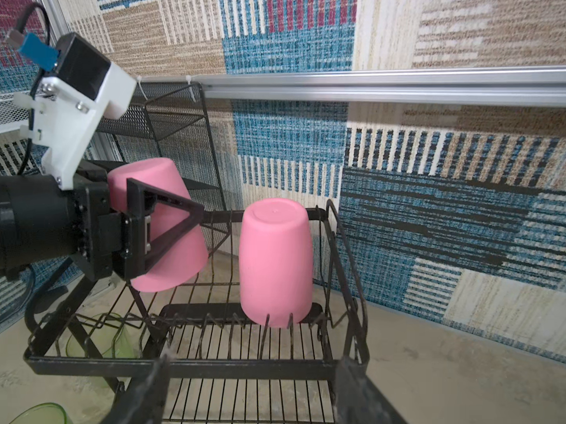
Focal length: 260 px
### Sweeping across the picture rightward, which of the straight pink cup seen at column 275, row 262 or the tilted pink cup seen at column 176, row 265 gets touched first?
The tilted pink cup

### Splitting the image with a vertical line between the straight pink cup seen at column 275, row 262 and the tilted pink cup seen at column 176, row 265, is the straight pink cup seen at column 275, row 262 in the left or right part?
Right

